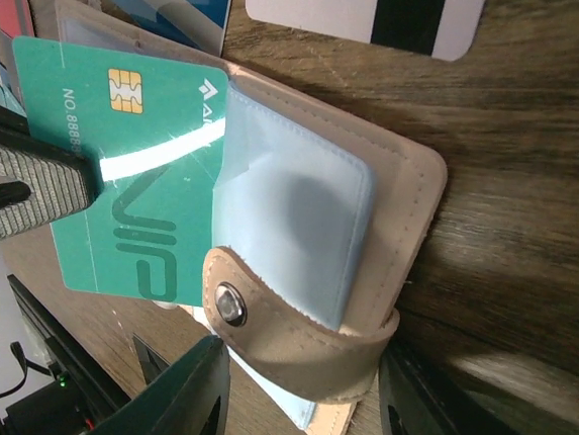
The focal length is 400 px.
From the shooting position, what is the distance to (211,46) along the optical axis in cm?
10.5

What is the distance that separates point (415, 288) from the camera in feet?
0.28

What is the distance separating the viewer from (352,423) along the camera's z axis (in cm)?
11.8

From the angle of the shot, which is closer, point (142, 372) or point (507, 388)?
point (507, 388)

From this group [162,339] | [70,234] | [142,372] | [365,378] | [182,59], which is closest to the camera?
[365,378]

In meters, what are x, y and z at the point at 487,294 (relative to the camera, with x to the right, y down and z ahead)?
(0.038, 0.015, 0.074)

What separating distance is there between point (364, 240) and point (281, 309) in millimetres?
23

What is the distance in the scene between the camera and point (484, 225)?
70 millimetres

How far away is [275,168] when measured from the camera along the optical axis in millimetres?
94

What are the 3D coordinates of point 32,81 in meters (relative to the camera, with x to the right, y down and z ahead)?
(-0.067, -0.035, 0.103)

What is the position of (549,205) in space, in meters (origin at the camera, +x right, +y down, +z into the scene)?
(0.042, -0.002, 0.062)

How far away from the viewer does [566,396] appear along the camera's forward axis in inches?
2.74

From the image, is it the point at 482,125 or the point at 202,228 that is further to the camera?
the point at 202,228

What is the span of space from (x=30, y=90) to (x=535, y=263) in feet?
0.41

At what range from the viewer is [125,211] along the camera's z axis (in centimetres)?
12.3

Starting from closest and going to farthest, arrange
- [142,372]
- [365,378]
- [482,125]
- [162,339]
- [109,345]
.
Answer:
[482,125], [365,378], [162,339], [142,372], [109,345]

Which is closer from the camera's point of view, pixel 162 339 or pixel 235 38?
pixel 235 38

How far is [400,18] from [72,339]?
48.7 centimetres

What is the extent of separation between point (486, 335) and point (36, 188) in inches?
4.73

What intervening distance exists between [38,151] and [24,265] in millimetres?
423

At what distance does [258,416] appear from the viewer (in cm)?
16.1

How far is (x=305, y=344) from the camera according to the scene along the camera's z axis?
0.250ft
